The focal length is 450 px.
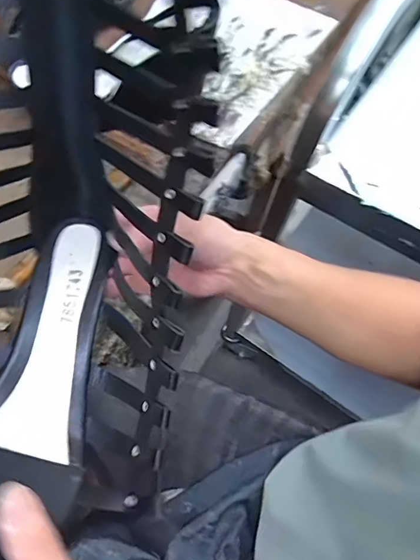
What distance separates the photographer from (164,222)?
0.260 meters

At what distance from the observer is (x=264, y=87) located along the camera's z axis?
0.593 metres

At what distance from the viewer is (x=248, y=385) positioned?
3.694 feet

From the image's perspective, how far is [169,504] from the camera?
0.480 metres

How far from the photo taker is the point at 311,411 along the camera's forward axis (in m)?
1.112

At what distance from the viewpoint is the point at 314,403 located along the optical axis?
3.639 ft

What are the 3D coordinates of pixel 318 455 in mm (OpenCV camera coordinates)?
(83, 145, 410)

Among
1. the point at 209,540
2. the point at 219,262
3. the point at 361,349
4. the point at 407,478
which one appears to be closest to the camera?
the point at 407,478

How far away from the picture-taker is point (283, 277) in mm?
389

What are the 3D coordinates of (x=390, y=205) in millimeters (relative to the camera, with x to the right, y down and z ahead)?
(257, -116, 736)

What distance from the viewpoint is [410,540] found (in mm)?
283

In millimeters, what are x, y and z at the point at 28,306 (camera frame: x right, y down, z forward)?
(-140, 19, 318)

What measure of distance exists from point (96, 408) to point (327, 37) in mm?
582

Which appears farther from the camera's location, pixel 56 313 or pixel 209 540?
pixel 209 540

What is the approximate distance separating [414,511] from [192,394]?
28.1cm

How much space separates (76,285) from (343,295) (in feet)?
0.725

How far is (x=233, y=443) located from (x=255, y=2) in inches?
23.18

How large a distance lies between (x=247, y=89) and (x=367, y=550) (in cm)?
50.4

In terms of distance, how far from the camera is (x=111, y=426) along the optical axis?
310 mm

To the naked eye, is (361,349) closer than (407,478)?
No

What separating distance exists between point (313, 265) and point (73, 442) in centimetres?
24.2

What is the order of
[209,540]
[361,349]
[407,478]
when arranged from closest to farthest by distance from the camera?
[407,478], [361,349], [209,540]
